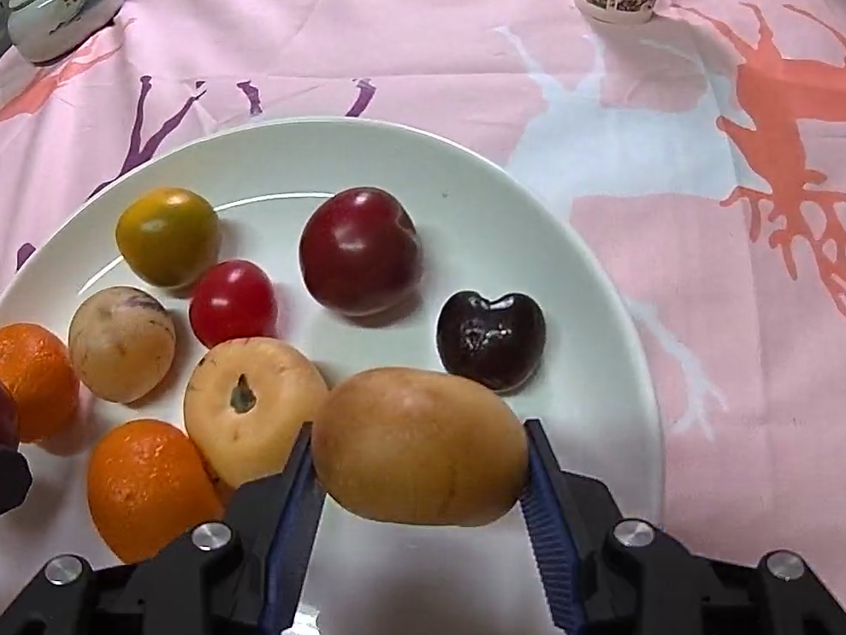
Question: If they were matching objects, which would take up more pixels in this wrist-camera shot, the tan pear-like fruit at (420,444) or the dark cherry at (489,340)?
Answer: the tan pear-like fruit

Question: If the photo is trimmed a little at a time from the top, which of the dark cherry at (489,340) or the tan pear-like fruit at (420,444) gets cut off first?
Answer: the dark cherry

